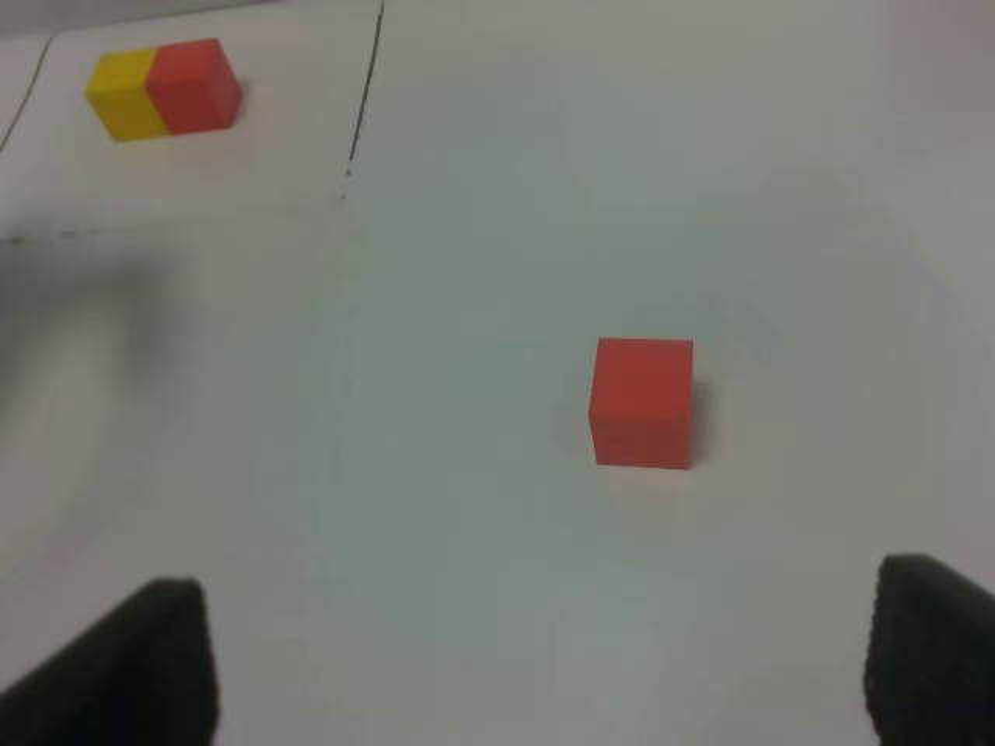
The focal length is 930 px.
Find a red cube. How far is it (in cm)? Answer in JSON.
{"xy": [642, 400], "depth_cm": 37.1}
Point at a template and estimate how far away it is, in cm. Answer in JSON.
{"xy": [160, 89], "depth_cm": 57.9}
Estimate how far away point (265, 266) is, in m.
0.519
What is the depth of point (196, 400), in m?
0.467
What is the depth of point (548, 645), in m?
0.354
